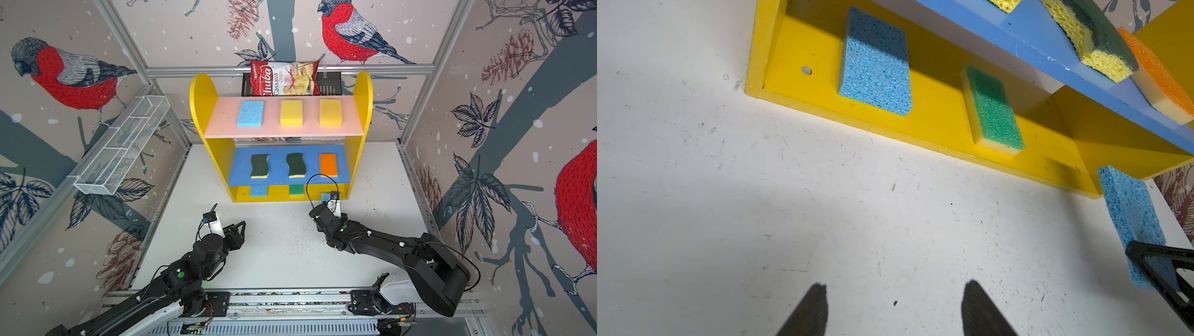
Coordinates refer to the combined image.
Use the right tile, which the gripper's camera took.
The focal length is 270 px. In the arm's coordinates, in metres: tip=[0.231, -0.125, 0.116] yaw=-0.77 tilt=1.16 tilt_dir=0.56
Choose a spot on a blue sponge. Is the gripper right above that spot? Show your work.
Blue sponge: at (874, 62)
Going straight down, the gripper lands at: (805, 322)
Offset right in the picture ≈ 0.025 m
Offset up in the picture ≈ 0.215 m
Picture right, in the arm's axes = (cos(yaw), sin(yaw)) = (cos(-0.77), sin(-0.77)) = (0.718, -0.696)
Picture up, in the arm's axes = (-sin(yaw), cos(yaw)) = (0.696, 0.718)
Move = offset right × picture right + offset up × picture up = 0.025 × (0.718, -0.696) + 0.215 × (0.696, 0.718) = (0.168, 0.137) m
Target = tip + move = (0.231, -0.125) + (0.168, 0.137) = (0.399, 0.012) m
Length of the move = √(0.168² + 0.137²) = 0.217 m
Lined up (within 0.02 m)? 0.217 ≥ 0.02, so no
